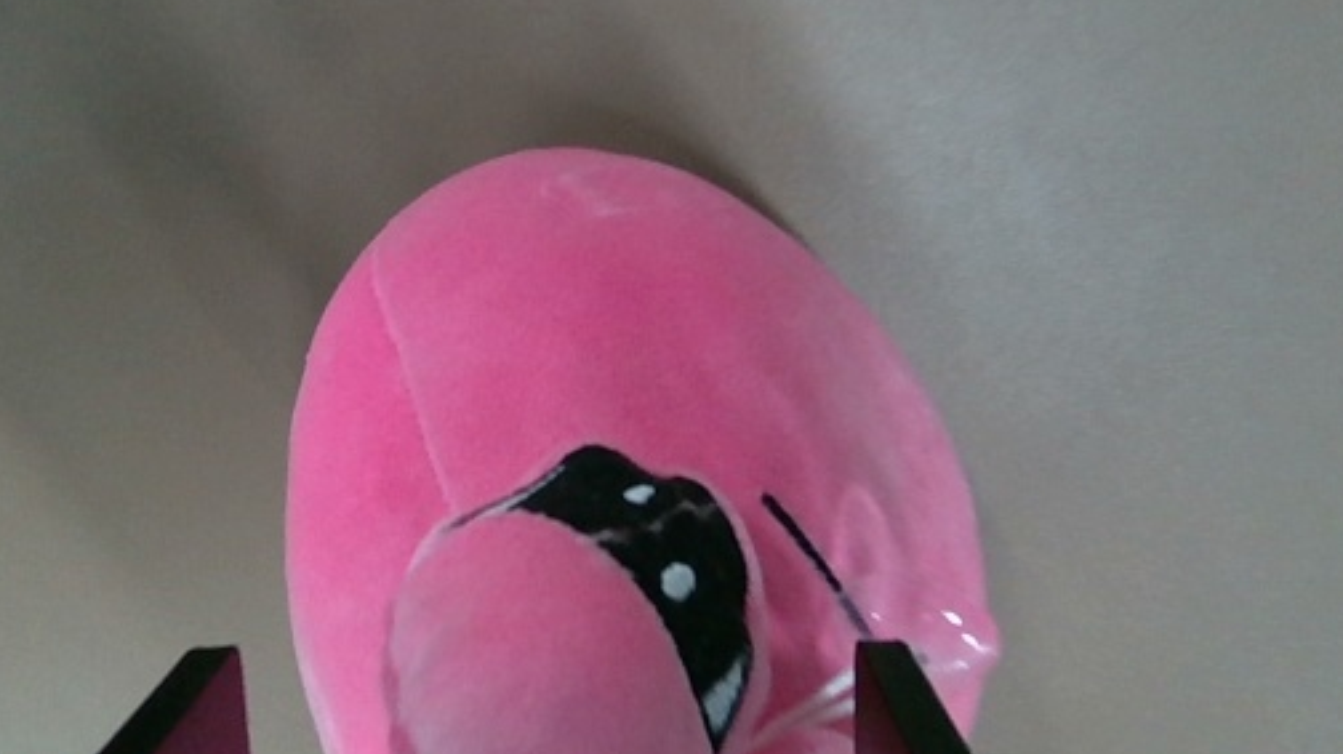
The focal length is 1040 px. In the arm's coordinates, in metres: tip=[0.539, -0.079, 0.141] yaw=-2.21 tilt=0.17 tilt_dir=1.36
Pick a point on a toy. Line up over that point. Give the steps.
Toy: at (622, 470)
Going straight down, the gripper lands at: (576, 597)
Gap right in the image: about 0.004 m
Gap up in the image: about 0.016 m
Image right, in the arm's axes = (cos(yaw), sin(yaw)) = (cos(-2.21), sin(-2.21)) = (-0.597, -0.803)
Image up, in the arm's axes = (-sin(yaw), cos(yaw)) = (0.803, -0.597)
Move = gap right * image right + gap up * image up = 0.004 * (-0.597, -0.803) + 0.016 * (0.803, -0.597) = (0.010, -0.013) m
Goal = tip + move = (0.539, -0.079) + (0.010, -0.013) = (0.549, -0.092) m
Length of the move = sqrt(0.010^2 + (-0.013)^2) = 0.016 m
Lined up before the move (within 0.02 m)? 0.016 < 0.02, so yes
